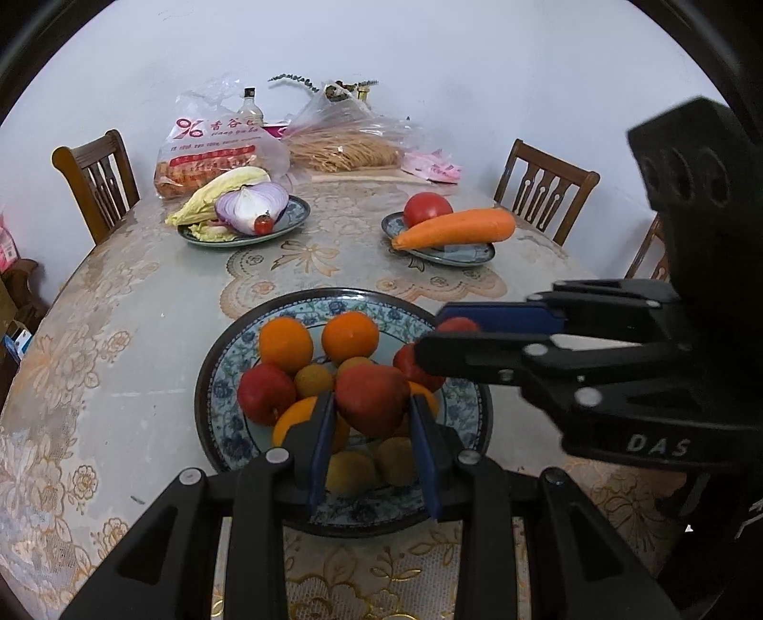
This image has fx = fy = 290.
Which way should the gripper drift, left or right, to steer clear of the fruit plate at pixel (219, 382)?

right

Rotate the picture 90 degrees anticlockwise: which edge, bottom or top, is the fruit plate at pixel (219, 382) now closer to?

bottom

